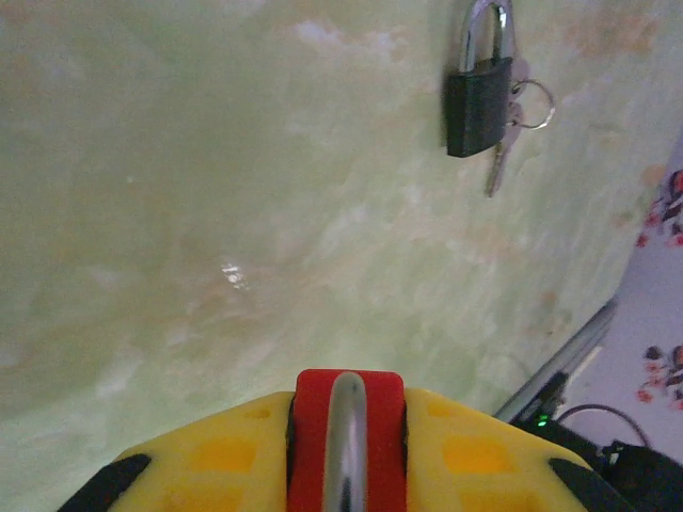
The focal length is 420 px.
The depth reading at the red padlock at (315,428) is seventy-six millimetres.
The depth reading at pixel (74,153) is seventy-five millimetres.
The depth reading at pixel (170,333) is one hundred three millimetres.
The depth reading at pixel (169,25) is seventy-nine millimetres.
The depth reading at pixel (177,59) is eighty-two millimetres.
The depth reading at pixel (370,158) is one hundred thirty-one millimetres.
